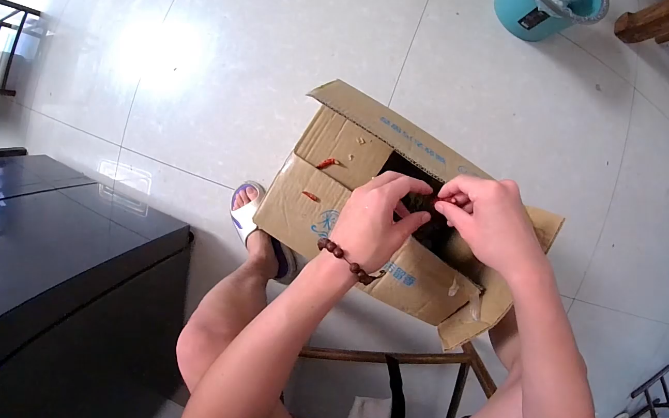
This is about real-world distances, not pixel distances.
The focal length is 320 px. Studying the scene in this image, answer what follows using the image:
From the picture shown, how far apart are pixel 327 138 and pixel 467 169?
0.729ft

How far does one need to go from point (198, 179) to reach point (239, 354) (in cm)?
68.8

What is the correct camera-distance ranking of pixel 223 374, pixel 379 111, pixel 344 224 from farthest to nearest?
pixel 379 111 > pixel 344 224 > pixel 223 374

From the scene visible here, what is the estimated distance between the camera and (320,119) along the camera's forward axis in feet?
1.618

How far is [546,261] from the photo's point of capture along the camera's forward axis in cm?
26.8

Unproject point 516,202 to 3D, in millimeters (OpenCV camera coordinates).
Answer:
(182, -7, 283)

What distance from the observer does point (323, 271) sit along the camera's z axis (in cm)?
31.7

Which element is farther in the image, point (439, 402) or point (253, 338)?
point (439, 402)

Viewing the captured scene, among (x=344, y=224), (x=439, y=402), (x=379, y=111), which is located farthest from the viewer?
(x=439, y=402)

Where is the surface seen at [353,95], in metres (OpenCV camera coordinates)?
(0.025, -0.167, 0.448)

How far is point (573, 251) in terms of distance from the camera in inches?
30.01

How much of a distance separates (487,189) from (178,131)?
85.5cm

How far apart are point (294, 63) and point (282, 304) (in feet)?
2.237

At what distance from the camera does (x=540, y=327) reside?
0.254 meters

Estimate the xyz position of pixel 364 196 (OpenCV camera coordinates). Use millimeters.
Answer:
(32, -13, 336)

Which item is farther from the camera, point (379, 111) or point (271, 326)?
point (379, 111)

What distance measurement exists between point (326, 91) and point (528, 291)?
33.8 cm

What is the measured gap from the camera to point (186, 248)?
84.0 cm

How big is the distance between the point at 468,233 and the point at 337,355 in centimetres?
52.1

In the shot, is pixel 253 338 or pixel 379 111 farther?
pixel 379 111

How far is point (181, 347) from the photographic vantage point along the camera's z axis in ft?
1.076

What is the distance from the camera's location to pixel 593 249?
752mm

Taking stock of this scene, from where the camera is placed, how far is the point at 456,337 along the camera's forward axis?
407 millimetres
